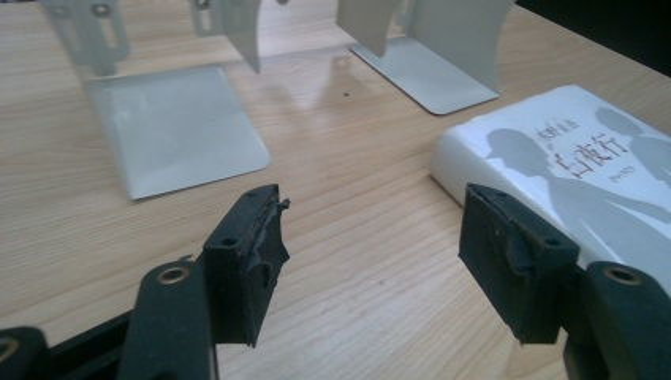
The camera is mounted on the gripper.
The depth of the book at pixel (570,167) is 8 inches.
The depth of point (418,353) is 6 inches.
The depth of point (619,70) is 16 inches.
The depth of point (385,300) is 7 inches.
